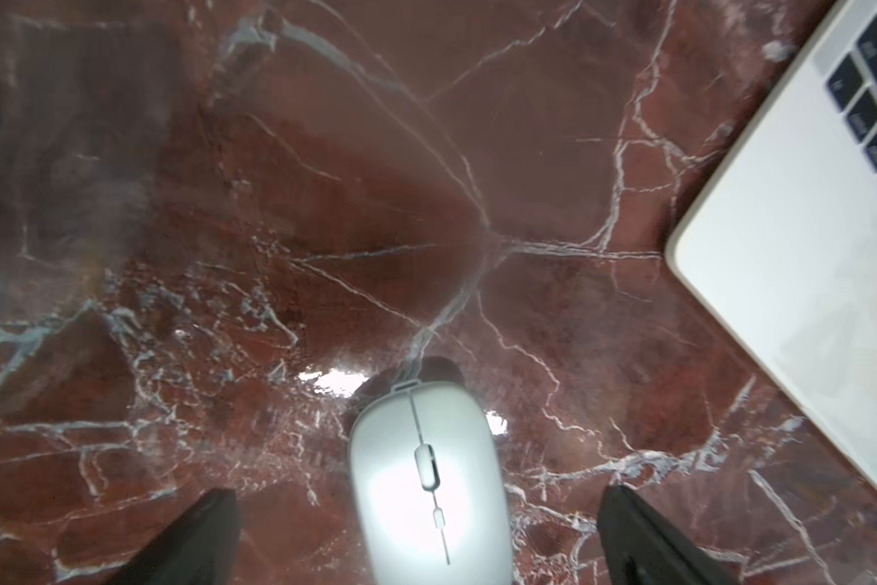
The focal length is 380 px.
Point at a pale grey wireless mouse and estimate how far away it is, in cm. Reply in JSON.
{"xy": [430, 496], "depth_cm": 13.9}
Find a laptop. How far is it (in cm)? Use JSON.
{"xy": [815, 244], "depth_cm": 17.3}
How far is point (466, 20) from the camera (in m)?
0.13
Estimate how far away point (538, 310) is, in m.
0.16
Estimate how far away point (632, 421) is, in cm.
18.1
